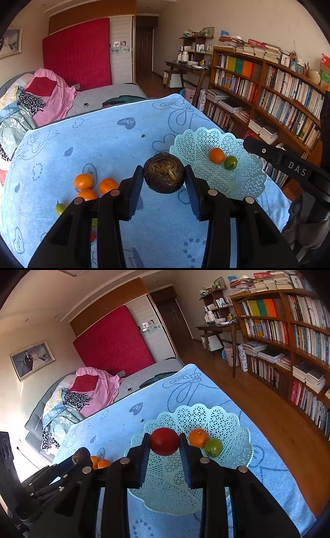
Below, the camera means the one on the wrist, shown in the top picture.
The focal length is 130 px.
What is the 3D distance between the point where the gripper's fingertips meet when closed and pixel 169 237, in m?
0.140

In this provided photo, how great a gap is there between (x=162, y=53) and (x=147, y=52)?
1.324 m

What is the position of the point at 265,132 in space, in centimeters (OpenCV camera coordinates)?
(103.4, -3.6, 98.7)

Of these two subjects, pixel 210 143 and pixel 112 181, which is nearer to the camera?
pixel 112 181

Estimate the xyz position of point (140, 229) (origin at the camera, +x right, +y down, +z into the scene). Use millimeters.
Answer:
(-41, 162, 173)

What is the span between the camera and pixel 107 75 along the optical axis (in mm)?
2507

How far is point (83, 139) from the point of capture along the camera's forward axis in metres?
0.340

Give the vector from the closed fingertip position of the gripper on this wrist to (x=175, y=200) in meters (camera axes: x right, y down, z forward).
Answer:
(0.023, 0.088, 0.091)

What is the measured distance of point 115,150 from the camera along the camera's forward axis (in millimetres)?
317

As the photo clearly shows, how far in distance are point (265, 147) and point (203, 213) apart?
0.112 m

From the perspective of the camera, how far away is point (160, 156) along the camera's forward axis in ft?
0.395

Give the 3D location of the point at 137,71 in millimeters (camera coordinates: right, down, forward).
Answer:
(-1093, -2656, 4643)

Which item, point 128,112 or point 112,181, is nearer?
point 112,181

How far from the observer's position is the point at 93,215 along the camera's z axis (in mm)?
62

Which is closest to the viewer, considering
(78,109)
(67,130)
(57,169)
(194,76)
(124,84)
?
(57,169)

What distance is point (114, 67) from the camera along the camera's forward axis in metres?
2.689

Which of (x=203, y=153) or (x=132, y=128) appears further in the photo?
(x=132, y=128)

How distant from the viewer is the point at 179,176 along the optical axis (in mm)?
108

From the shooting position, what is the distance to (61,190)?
0.661ft

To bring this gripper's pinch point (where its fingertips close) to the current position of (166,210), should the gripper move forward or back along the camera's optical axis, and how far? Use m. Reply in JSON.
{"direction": "forward", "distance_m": 0.074}

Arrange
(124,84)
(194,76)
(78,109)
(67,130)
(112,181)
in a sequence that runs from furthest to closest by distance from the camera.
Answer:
(194,76), (124,84), (78,109), (67,130), (112,181)

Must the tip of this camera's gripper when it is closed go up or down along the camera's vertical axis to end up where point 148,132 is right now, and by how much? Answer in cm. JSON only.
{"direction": "up", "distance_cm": 4.5}

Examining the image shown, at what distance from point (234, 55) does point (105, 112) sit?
5.223 feet

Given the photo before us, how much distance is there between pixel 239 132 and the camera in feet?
4.521

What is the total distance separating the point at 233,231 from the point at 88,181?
0.969ft

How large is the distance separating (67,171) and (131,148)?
0.615 feet

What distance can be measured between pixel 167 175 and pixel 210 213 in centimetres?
5.2
